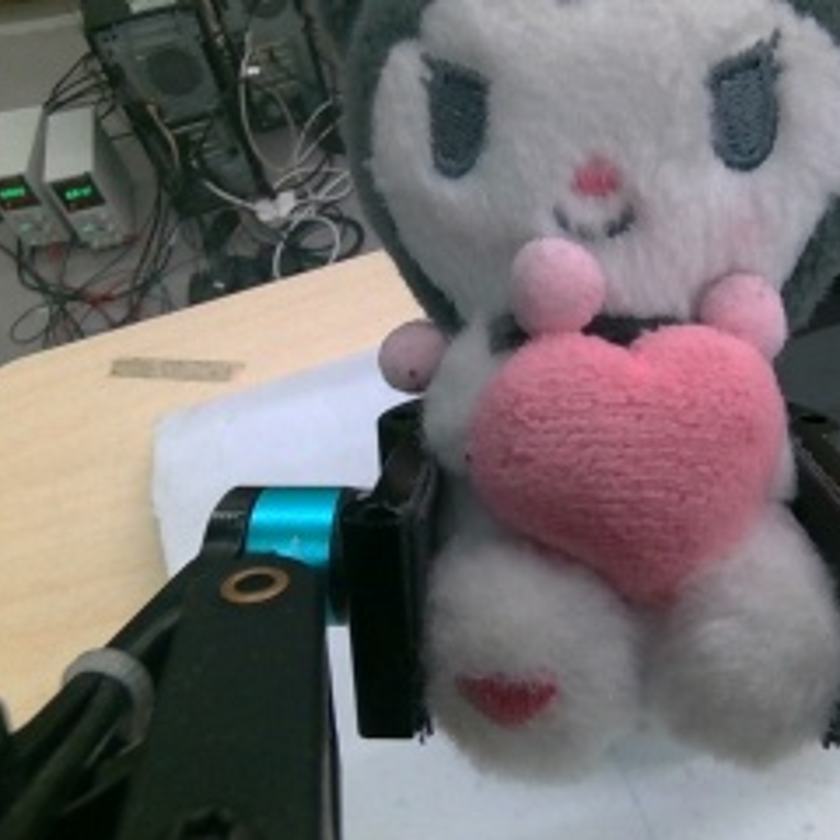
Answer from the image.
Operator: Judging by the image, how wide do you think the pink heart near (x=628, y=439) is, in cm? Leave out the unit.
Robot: 3.1
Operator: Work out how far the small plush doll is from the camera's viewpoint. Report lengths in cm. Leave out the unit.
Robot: 8.4
